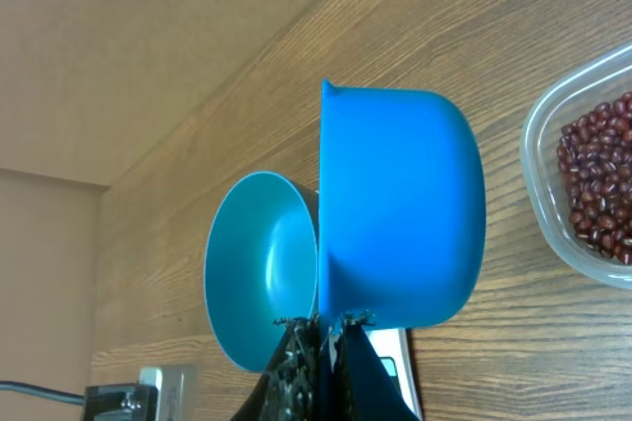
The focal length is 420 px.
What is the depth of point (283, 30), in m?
0.55
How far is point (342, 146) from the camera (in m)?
0.10
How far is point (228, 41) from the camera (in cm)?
57.0
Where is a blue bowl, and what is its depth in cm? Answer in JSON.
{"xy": [261, 243], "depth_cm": 43.0}
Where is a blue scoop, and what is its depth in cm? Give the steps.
Position in the image: (401, 211)
Edge pixels: (320, 204), (485, 207)
Size in pixels = √((485 - 320)² + (207 - 204)²) = 165 px
Actual size ≈ 4.2 cm
Distance = focal length · actual size / size in pixels = 420 · 4.2 / 165 = 10.7 cm
